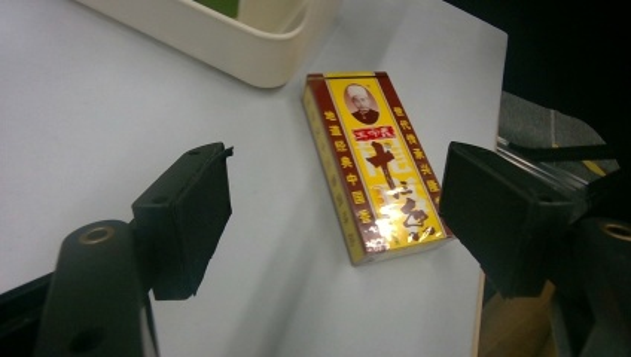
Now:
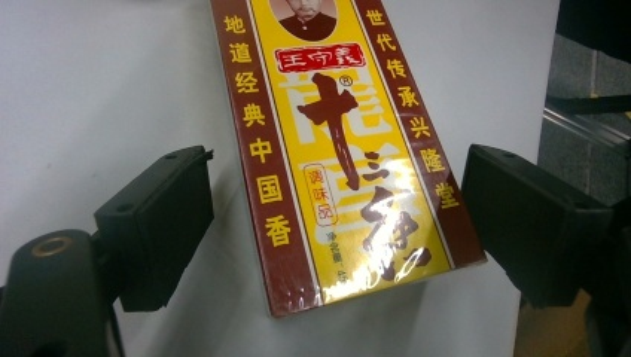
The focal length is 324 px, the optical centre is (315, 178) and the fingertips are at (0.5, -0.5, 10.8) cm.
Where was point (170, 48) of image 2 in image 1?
[283, 123]
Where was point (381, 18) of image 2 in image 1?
[402, 112]
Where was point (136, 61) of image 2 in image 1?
[266, 131]
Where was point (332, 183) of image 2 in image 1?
[386, 195]
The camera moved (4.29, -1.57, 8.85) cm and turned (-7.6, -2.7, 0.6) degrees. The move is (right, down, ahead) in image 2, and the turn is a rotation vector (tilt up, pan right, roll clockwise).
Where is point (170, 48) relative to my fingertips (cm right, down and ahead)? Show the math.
Same point in image 1: (283, 123)
Lens distortion: small
Corrected for the turn = (283, 123) rotated by (7.6, 2.7, -0.6) degrees = (297, 78)
Shift in x = 297 - 170 = 127 px
Pixels from centre = 297 - 315 = -18 px
Depth = (focal length * move right - pixels from centre * move ahead) / shift = (324 * 4.29 - (-18) * 8.85) / 127 = (1389.96 - (-159.3)) / 127 = 1549.26 / 127 = 12.2 cm
Right of the camera = (x - centre x) * depth / focal length = (170 - 315) * 12.2 / 324 = -5.5 cm
Down from the camera = (y - centre y) * depth / focal length = (48 - 178) * 12.2 / 324 = -4.9 cm
Offset = (right, down, depth) - fingertips = (-5.5, -4.9, 12.2) - (0.5, -0.5, 10.8) = (-6.0, -4.4, 1.4) cm
Between the fingers? no
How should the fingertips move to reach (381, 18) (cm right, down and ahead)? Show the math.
Same point in image 1: (402, 112)
Lens distortion: small
Corrected for the turn = (402, 112) rotated by (7.6, 2.7, -0.6) degrees = (421, 63)
Shift in y = 63 - 18 = 45 px
Pixels from centre = 63 - 178 = -115 px
Depth = (focal length * move down - pixels from centre * move ahead) / shift = (324 * (-1.57) - (-115) * 8.85) / 45 = (-508.68 - (-1017.75)) / 45 = 509.07 / 45 = 11.3 cm
Right of the camera = (x - centre x) * depth / focal length = (381 - 315) * 11.3 / 324 = 2.3 cm
Down from the camera = (y - centre y) * depth / focal length = (18 - 178) * 11.3 / 324 = -5.6 cm
Offset = (right, down, depth) - fingertips = (2.3, -5.6, 11.3) - (0.5, -0.5, 10.8) = (1.8, -5.1, 0.5) cm
Between the fingers? no
